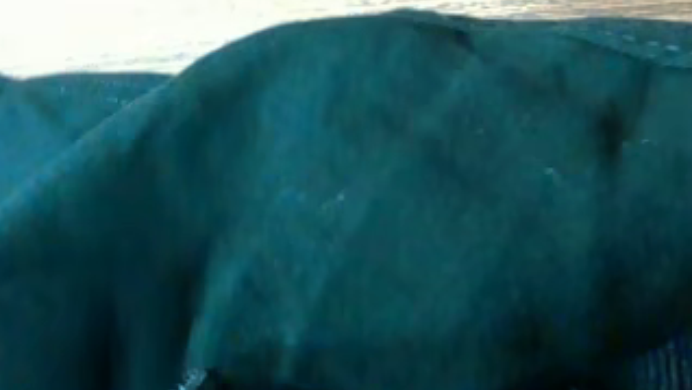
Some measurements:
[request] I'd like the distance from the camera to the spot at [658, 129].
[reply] The distance from the camera to the spot at [658, 129] is 9.8 cm.
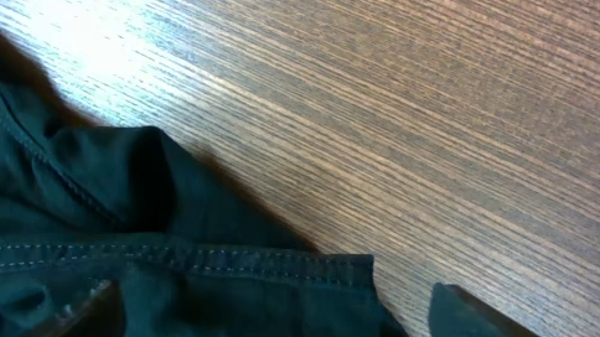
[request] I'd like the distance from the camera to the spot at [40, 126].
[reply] The distance from the camera to the spot at [40, 126] is 14.2 cm.
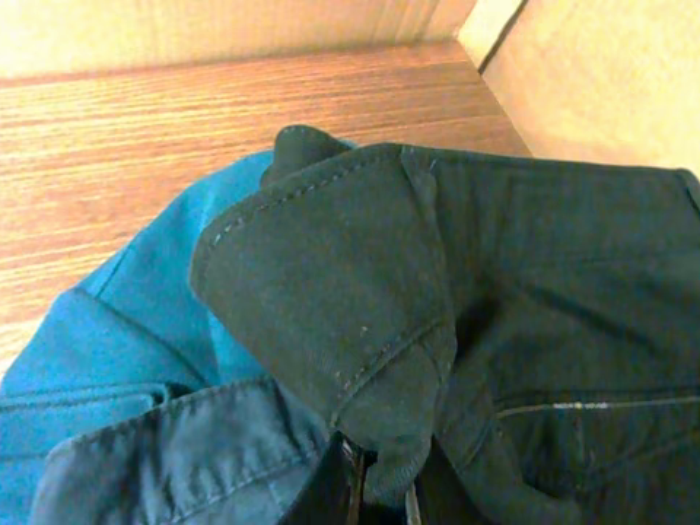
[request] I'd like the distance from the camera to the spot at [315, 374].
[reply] The distance from the camera to the spot at [315, 374] is 9.7 cm.
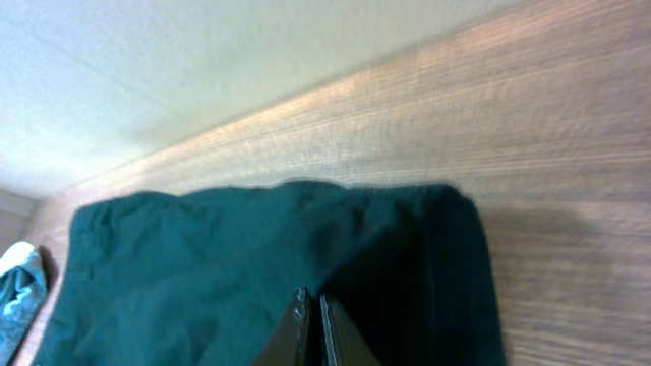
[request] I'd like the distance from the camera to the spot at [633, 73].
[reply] The distance from the camera to the spot at [633, 73] is 13.7 cm.
